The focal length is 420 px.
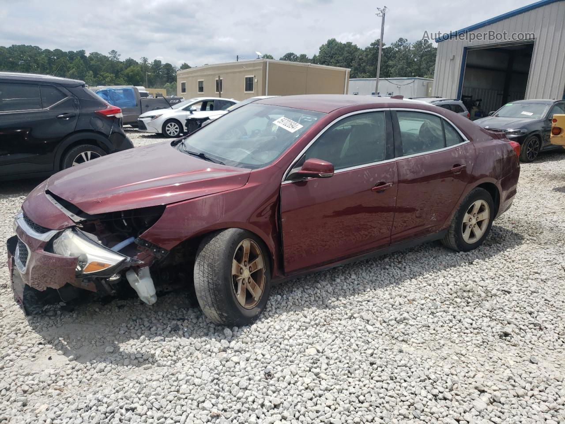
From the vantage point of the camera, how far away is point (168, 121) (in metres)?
15.0

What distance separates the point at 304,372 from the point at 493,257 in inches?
116

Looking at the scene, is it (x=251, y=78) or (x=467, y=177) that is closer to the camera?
(x=467, y=177)

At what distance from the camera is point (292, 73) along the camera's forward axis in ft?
101

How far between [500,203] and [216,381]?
3805mm

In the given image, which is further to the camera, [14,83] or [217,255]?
[14,83]

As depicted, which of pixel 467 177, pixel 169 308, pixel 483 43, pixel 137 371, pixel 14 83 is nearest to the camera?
pixel 137 371

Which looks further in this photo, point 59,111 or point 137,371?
point 59,111

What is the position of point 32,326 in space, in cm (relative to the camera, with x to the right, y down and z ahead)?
(-180, 82, 304)

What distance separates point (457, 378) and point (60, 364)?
253 centimetres

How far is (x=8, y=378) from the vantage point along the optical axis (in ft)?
8.30

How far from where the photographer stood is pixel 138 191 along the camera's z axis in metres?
2.86

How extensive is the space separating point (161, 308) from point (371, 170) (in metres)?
2.08

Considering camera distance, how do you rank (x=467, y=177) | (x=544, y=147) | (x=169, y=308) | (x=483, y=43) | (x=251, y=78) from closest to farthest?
(x=169, y=308) → (x=467, y=177) → (x=544, y=147) → (x=483, y=43) → (x=251, y=78)

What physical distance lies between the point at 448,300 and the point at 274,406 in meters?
2.02

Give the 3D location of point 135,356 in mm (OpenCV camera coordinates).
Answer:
(-965, 948, 2781)

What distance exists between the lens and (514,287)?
13.0ft

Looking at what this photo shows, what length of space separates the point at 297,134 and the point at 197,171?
0.87 meters

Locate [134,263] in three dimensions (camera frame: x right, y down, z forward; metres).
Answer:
(-0.94, 0.33, 2.68)

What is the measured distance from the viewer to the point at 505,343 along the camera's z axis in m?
3.12

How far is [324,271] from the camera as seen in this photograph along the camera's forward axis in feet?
13.4

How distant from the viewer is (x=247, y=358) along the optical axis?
2.77 m

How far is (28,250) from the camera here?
2.84 metres
